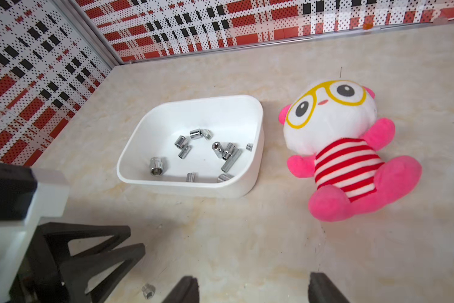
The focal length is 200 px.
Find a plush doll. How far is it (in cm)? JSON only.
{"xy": [334, 132], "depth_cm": 24.5}
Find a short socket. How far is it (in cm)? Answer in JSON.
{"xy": [157, 170], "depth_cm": 38.4}
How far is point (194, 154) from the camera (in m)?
0.397
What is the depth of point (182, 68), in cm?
59.0
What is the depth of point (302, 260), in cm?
25.8
